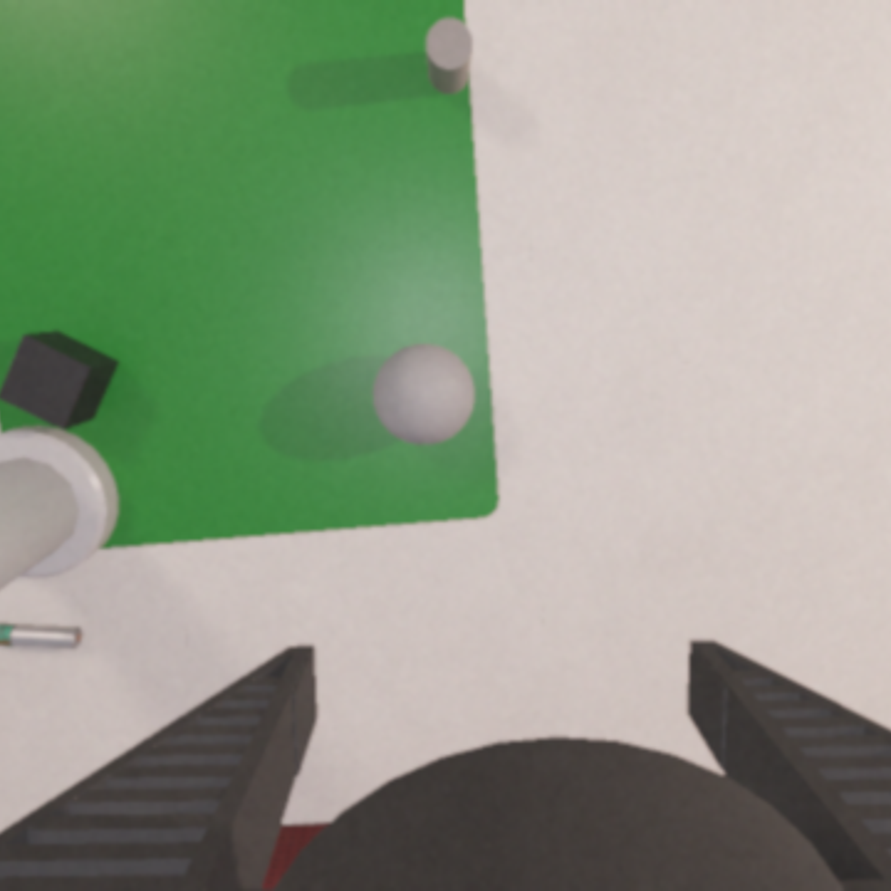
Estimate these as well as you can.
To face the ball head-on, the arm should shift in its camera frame up.
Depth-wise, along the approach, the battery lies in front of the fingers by 302 millimeters.
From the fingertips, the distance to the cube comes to 353 millimeters.
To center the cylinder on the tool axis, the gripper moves 10 millimeters to the left and 199 millimeters up.
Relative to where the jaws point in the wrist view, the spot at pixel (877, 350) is 53 millimeters up.
